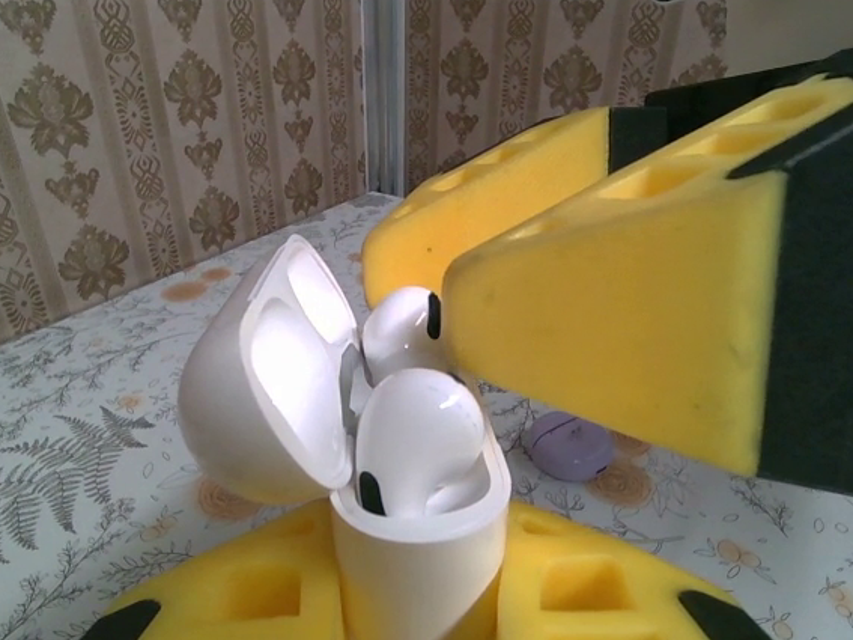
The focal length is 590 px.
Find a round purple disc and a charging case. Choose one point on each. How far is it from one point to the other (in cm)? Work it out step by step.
Round purple disc: at (567, 446), depth ~ 34.0 cm
Charging case: at (267, 419), depth ~ 5.5 cm
Offset in the image plane ~ 12.5 cm
Depth offset = 34.0 - 5.5 = 28.5 cm
Distance = sqrt(offset in the image plane**2 + depth offset**2) = sqrt(12.5**2 + 28.5**2) = 31.1 cm
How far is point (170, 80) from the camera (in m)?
0.561
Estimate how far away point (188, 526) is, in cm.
31.0
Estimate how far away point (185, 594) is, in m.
0.064
